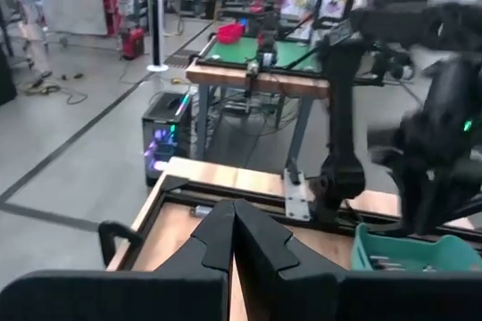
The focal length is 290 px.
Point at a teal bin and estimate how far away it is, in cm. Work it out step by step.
Position in the image: (450, 255)
Endpoints: (354, 246), (473, 248)
Apparent size = √((473 − 354)² + (248 − 246)²) = 119 px
True size ≈ 20.3 cm
Depth = focal length × true size ÷ apparent size = 290 × 20.3 ÷ 119 = 49.5 cm
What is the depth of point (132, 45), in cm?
443.8
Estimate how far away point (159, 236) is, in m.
0.597
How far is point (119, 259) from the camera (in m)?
0.529
